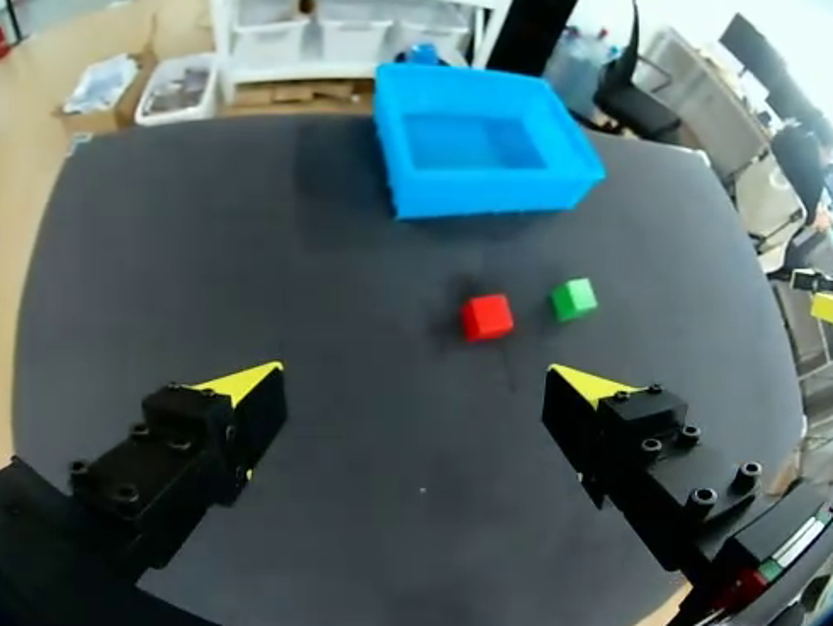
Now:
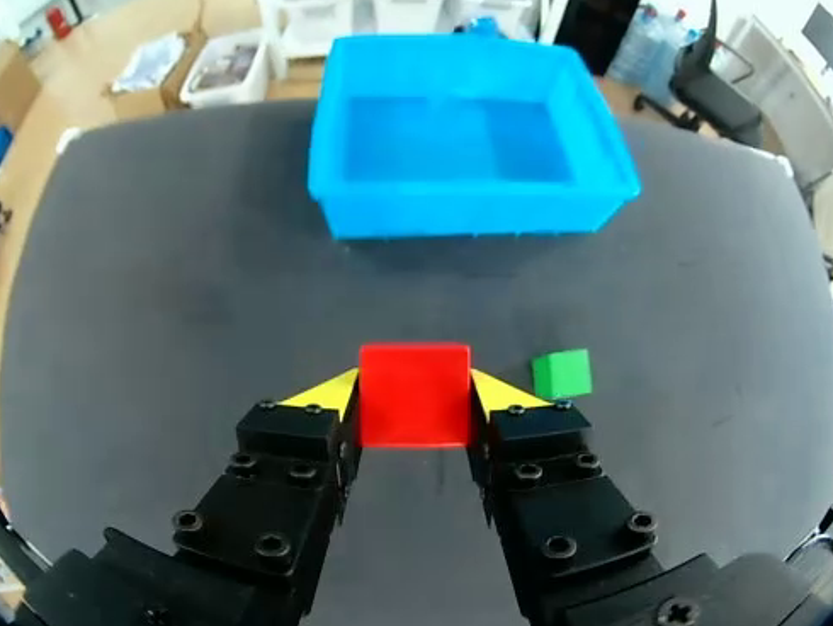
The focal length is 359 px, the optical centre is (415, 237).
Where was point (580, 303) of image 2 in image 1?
[569, 256]
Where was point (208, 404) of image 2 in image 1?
[308, 367]
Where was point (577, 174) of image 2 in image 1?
[551, 166]
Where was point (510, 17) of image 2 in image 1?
[448, 43]
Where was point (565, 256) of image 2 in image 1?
[553, 225]
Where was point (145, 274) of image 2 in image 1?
[213, 262]
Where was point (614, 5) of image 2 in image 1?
[540, 28]
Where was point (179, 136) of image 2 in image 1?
[218, 140]
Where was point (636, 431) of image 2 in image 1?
[627, 341]
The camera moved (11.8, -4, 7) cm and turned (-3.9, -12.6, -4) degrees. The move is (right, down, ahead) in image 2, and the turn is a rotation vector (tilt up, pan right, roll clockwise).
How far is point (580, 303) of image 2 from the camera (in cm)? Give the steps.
In image 1: (569, 256)
Lens distortion: too large to triangulate
Estimated depth ≈ 25.6 cm
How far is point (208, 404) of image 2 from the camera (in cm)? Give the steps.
In image 1: (308, 367)
Lens distortion: too large to triangulate
Estimated depth ≈ 20.5 cm
